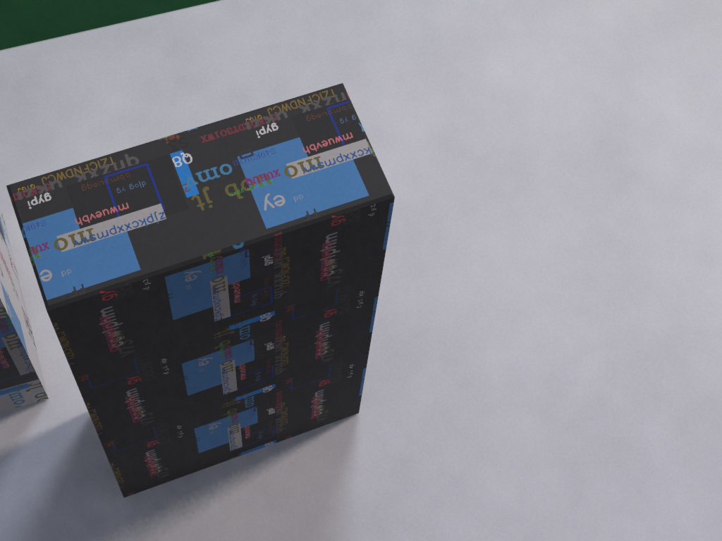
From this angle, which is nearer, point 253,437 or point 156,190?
point 156,190

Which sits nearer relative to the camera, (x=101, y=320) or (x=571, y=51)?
(x=101, y=320)

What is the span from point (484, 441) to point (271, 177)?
0.182 m

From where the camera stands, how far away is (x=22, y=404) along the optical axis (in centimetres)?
46.1

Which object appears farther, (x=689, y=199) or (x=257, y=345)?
(x=689, y=199)

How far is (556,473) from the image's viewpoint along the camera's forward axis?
0.464m

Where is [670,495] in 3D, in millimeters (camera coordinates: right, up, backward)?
(109, -79, -463)

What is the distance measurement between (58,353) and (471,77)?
0.648 ft

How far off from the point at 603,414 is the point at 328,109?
197 millimetres

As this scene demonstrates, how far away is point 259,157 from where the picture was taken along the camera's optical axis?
0.322m

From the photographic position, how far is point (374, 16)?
0.542 metres

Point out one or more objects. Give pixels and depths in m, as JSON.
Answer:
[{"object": "box", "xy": [214, 282], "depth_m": 0.324}]

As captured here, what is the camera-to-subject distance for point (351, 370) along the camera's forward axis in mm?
424

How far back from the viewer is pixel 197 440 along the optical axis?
1.399 feet

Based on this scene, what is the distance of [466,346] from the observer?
18.99 inches

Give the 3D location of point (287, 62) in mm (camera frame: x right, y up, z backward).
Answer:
(-30, 84, -530)

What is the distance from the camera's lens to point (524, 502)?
45.9 centimetres

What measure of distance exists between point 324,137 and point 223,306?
52 mm
